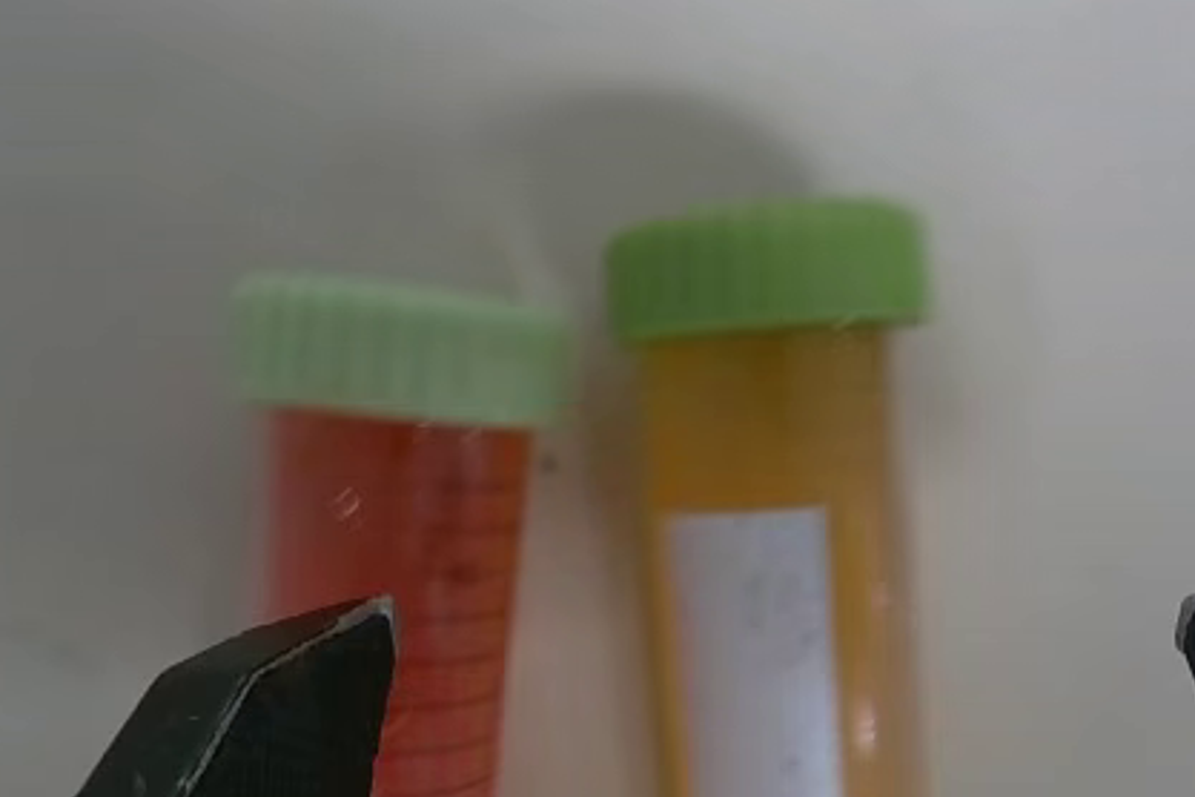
Q1. Jaw opening for the green cap near [769, 270], in cm? Reply in plain English.
A1. Around 1.3 cm, I'd say.

Q2. What is the longest dimension of the green cap near [769, 270], in cm? Reply in plain English.
A2. About 3.4 cm, I think.

Q3. How far from the camera would you say the light-green cap near [402, 354] is, in cm? Reply in plain English.
A3. It's roughly 11.4 cm from the lens.

Q4. Distance of the light-green cap near [402, 354] relative to the green cap near [769, 270], in cm? Reply in plain English.
A4. Roughly 3.8 cm in a straight line.

